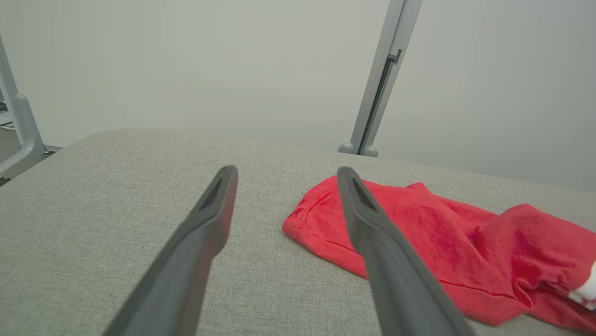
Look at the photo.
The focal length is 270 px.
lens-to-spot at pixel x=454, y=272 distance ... 233 millimeters
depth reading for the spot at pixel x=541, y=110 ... 684 millimeters
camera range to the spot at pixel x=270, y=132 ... 782 millimeters
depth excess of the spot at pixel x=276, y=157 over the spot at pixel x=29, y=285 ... 212 millimeters
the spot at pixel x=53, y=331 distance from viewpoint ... 173 millimeters
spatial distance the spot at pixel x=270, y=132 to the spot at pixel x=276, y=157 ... 388 millimeters
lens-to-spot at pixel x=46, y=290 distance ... 194 millimeters
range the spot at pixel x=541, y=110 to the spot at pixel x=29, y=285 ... 1008 millimeters
